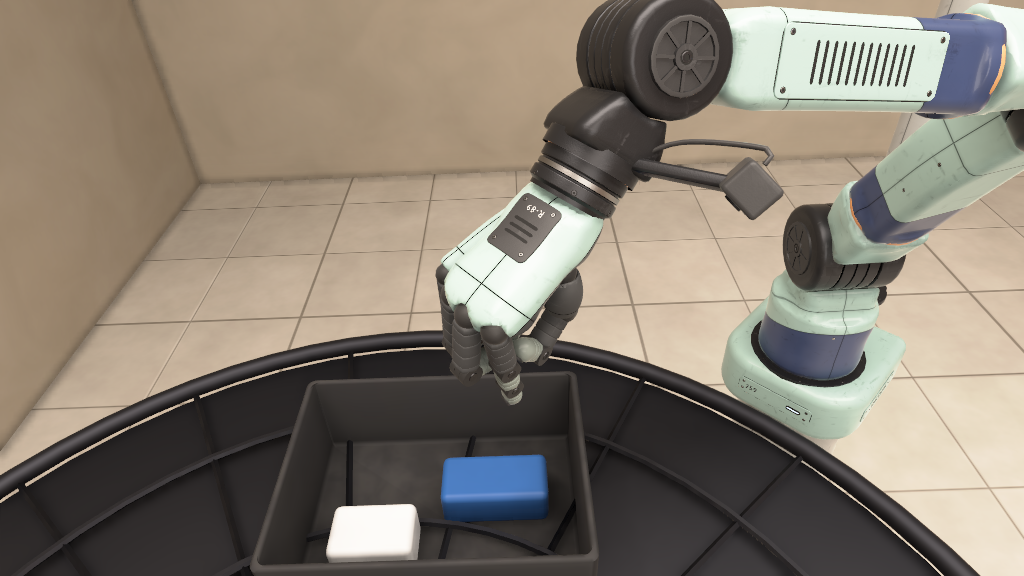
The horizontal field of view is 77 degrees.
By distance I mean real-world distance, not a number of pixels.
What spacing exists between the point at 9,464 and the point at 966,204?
2.34m

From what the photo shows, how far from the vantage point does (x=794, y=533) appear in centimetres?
72.1

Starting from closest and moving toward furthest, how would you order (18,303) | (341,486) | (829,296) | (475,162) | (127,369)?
(341,486) < (829,296) < (18,303) < (127,369) < (475,162)

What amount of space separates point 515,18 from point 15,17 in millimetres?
1740

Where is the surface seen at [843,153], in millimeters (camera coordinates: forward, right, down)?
(3118, 1602, -650)

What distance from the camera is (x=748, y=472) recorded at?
30.96 inches

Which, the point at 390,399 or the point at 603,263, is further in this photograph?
the point at 603,263

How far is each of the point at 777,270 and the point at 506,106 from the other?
137.8cm

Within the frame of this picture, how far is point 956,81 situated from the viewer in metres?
0.44

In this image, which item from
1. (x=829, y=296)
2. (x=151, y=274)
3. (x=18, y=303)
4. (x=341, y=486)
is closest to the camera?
(x=341, y=486)

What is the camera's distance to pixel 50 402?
2049mm

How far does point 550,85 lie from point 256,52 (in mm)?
1284

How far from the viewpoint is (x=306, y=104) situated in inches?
115.34

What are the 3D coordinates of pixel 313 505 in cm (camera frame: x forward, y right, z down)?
(74.8, -23.0, 25.2)

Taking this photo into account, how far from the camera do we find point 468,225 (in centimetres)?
277.9

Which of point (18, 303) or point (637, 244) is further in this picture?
point (637, 244)

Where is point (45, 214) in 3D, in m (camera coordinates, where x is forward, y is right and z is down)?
(2.118, -1.532, -0.241)

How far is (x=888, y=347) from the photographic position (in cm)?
98.9

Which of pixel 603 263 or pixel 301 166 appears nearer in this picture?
pixel 603 263

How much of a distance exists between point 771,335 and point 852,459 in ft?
3.47

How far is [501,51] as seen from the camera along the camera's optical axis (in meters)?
2.80

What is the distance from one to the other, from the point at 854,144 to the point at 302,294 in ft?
8.59

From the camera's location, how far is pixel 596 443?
2.668 ft
